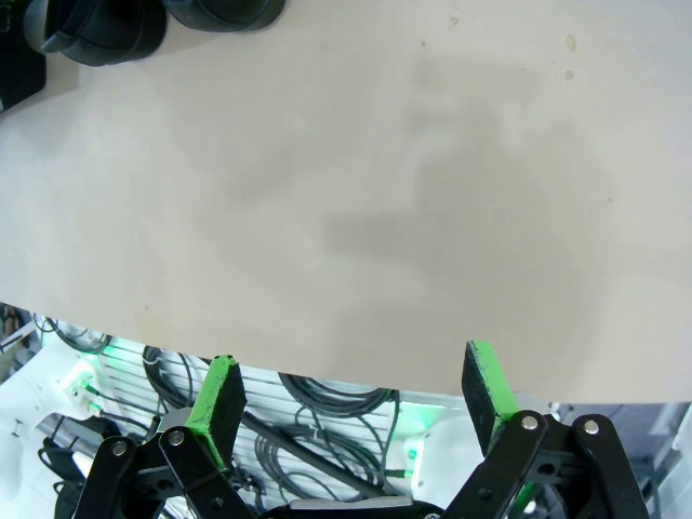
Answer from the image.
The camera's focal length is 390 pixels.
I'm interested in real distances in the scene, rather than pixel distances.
What is the distance between the spot at pixel (438, 470) and the spot at pixel (221, 81), measured point to point?
Answer: 48.6 cm
Figure out whether the spot at pixel (221, 81) or the spot at pixel (532, 440) is nearer the camera.
Answer: the spot at pixel (532, 440)
Which of the spot at pixel (111, 491) or the spot at pixel (310, 77) is the shorter distance from the camera?
Answer: the spot at pixel (111, 491)
How far does the spot at pixel (111, 491) sit from the spot at pixel (161, 263)?
Answer: 30.6 cm
